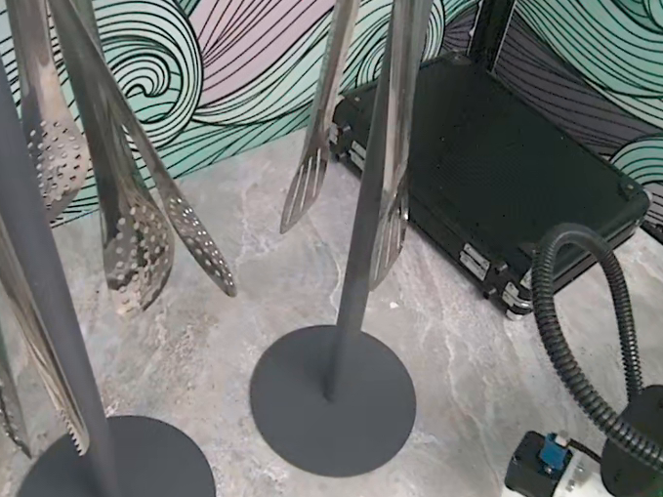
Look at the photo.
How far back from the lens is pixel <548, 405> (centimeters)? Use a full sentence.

In this image, the depth of pixel <548, 405> is roughly 57.0 centimeters.

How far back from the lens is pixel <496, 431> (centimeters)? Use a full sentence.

In this image, the depth of pixel <496, 431> is roughly 54.6 centimeters.

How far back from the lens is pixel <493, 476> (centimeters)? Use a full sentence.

In this image, the depth of pixel <493, 476> is roughly 51.7 centimeters.

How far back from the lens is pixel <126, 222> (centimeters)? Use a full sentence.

In this image, the depth of pixel <126, 222> is roughly 26.9 centimeters.

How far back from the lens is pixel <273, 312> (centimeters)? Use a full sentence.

In this image, the depth of pixel <273, 312> is roughly 60.9 centimeters.

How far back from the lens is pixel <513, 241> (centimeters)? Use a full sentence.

In this image, the depth of pixel <513, 241> is roughly 61.7 centimeters.

